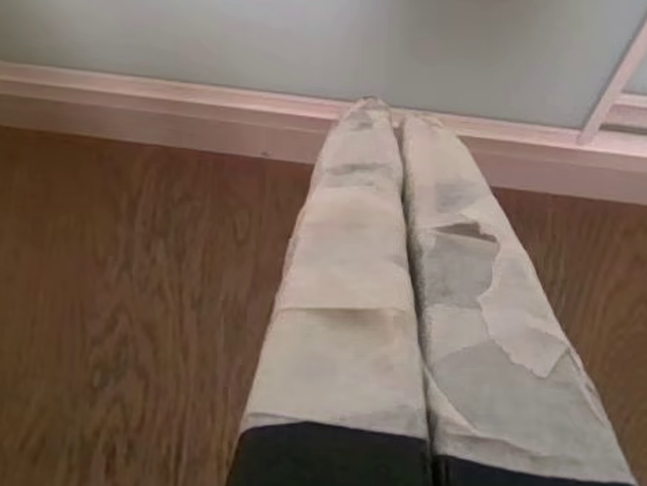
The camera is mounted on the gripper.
Tell me the distance from the viewpoint to the point at 251,322. Give it in cm. Round it. Write numbers in words. -> Seventy-one centimetres
Find the distance between the point at 251,322 and the point at 99,69. Give it in cm. Round it. Write numbers in words. -> Twenty-four centimetres
Estimate the true distance between the point at 509,99 and the point at 187,98. Give it in cm. Round it. Write numbers in words. -> Twenty-six centimetres
From where this photo was taken, how far away is the point at 194,474 (cm)? Round it. Write numbers in words. -> Sixty-six centimetres
Give me the range from the camera to the point at 99,69. Give it in cm. Round it. Write numbers in words. -> Seventy-one centimetres
